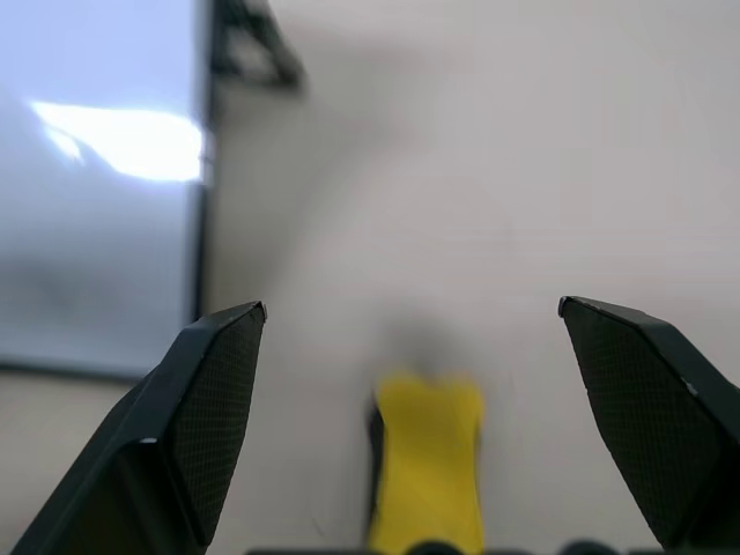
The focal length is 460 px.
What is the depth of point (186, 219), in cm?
16.1
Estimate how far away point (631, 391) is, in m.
0.08
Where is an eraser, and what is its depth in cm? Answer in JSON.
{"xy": [426, 464], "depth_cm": 15.0}
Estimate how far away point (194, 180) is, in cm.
15.9
